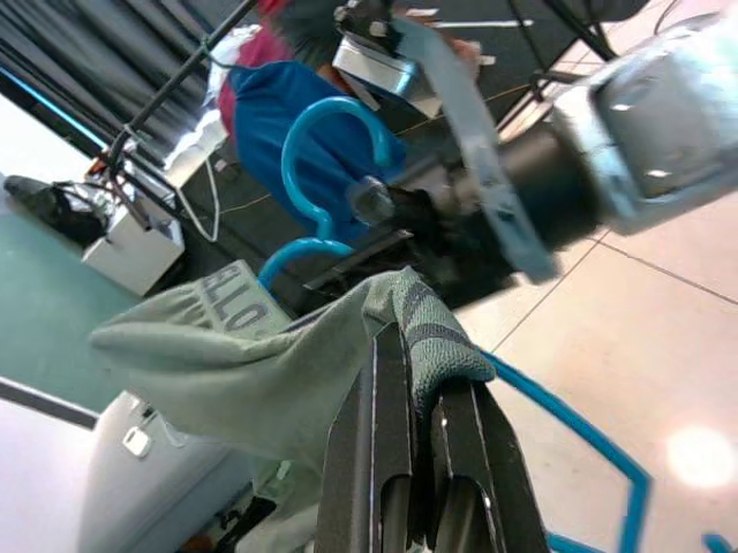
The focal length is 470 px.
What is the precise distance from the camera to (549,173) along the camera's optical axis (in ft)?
0.60

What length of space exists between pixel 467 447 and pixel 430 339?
0.02 meters

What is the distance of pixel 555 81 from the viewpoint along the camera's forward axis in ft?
4.07

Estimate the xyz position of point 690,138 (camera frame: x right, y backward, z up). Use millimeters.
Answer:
(111, -162, 47)

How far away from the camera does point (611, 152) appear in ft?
0.57

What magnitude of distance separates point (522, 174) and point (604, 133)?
0.03m

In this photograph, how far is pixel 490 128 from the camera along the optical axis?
0.20m

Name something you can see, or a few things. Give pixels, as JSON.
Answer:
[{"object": "rounded hook", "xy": [291, 153]}]

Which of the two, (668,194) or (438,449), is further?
(668,194)

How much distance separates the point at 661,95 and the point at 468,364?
0.480ft

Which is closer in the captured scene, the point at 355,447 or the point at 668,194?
the point at 355,447

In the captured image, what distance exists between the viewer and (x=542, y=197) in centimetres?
18.3

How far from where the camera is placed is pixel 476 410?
0.237ft

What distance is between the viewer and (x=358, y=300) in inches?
4.70

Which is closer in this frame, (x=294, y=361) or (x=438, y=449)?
(x=438, y=449)

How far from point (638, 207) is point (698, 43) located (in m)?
0.06

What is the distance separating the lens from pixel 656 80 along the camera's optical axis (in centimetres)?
16.6

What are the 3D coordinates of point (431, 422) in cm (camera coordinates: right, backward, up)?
(0.9, -7.4, -2.3)
